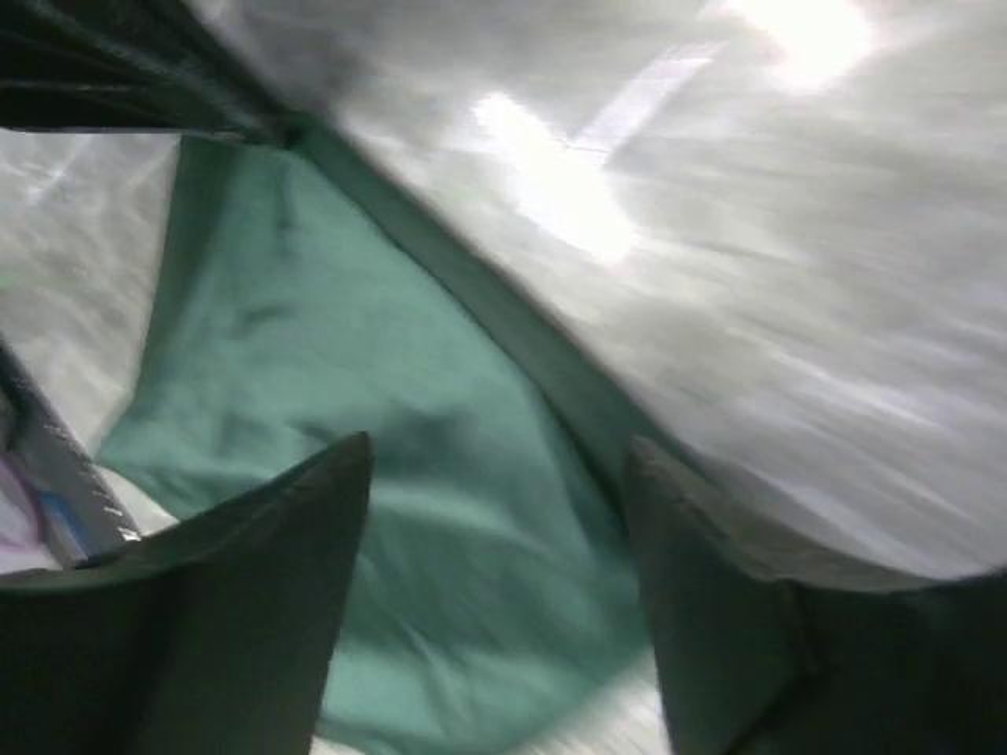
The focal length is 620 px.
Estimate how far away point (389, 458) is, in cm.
23.5
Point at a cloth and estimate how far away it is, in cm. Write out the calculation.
Pixel: (302, 334)
Edge pixels: (166, 239), (559, 721)
Apparent size = √((559 - 166)² + (721 - 239)²) = 622 px
Physical size ≈ 25.8 cm
Depth = focal length × physical size / apparent size = 620 × 25.8 / 622 = 25.7 cm
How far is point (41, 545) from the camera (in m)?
0.442
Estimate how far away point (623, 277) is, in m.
0.174
